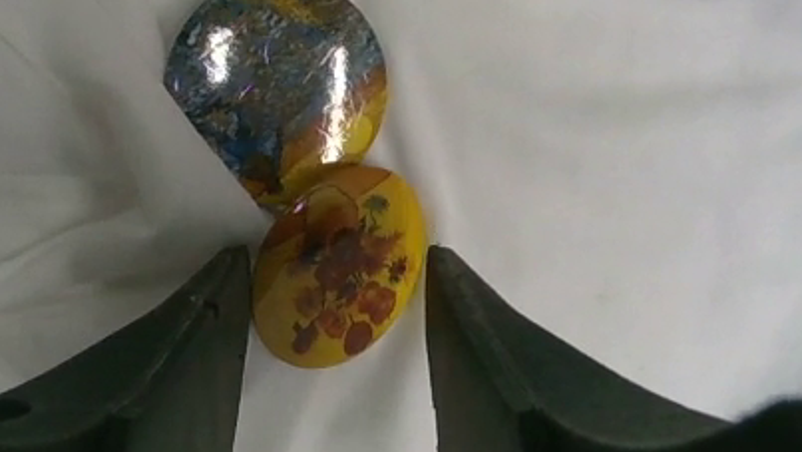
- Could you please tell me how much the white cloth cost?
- Sorry, I can't tell.
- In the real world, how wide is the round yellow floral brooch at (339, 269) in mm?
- Around 43mm.
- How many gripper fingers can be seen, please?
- Two gripper fingers.
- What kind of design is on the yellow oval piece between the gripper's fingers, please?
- It has a painted-looking design of reddish-brown flowers on a yellow background.
